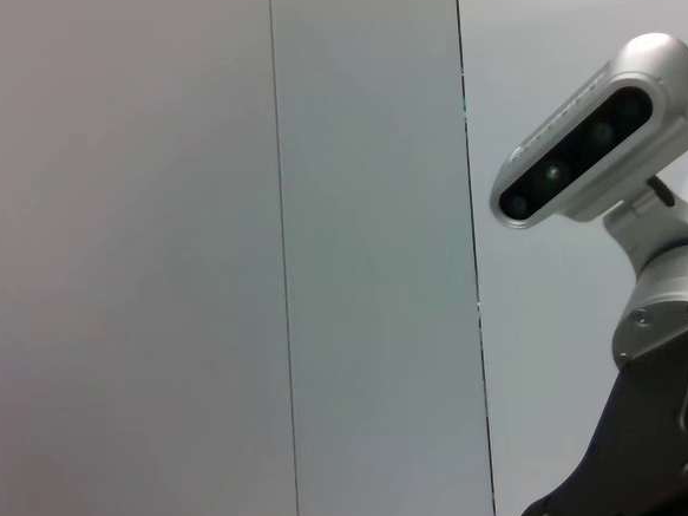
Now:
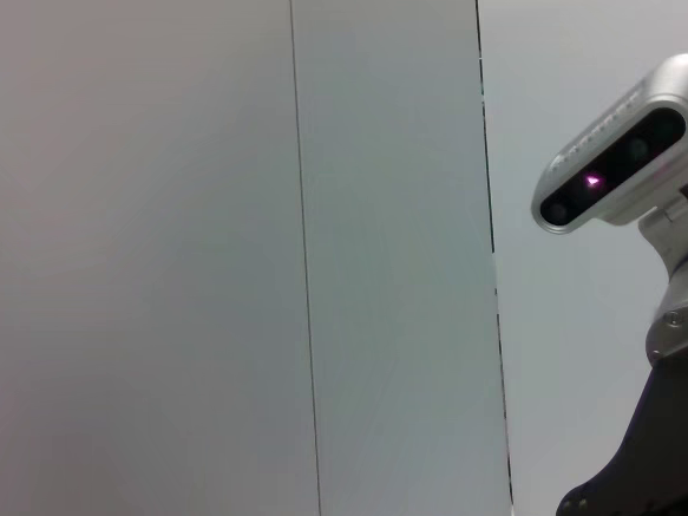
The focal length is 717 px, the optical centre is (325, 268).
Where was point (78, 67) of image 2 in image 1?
[34, 61]
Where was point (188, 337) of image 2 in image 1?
[150, 341]
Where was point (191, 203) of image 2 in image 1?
[155, 203]
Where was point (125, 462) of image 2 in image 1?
[82, 471]
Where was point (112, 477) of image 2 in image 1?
[68, 487]
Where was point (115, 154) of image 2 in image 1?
[73, 151]
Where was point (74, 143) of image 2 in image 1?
[30, 139]
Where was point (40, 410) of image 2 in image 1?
out of view
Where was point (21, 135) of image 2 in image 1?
out of view
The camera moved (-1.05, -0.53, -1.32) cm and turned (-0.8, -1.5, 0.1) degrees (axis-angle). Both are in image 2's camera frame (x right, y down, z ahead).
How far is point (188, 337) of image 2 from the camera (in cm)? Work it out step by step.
Same point in image 1: (150, 341)
Lens distortion: small
Corrected for the turn = (150, 341) rotated by (0.8, 1.5, -0.1) degrees = (170, 331)
Disparity in x = 170 − 188 = -18 px
Pixels from centre = 170 − 325 = -155 px
Depth = (focal length × move right − pixels from centre × move ahead) ÷ disparity = (717 × (-1.05) − (-155) × (-1.32)) ÷ (-18) = (-752.85 − 204.6) ÷ (-18) = -957.45 ÷ (-18) = 53.2 cm
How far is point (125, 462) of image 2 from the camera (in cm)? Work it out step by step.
Same point in image 1: (82, 471)
Lens distortion: small
Corrected for the turn = (82, 471) rotated by (0.8, 1.5, -0.1) degrees = (104, 459)
Disparity in x = 104 − 125 = -21 px
Pixels from centre = 104 − 325 = -221 px
Depth = (focal length × move right − pixels from centre × move ahead) ÷ disparity = (717 × (-1.05) − (-221) × (-1.32)) ÷ (-21) = (-752.85 − 291.72) ÷ (-21) = -1044.57 ÷ (-21) = 49.7 cm
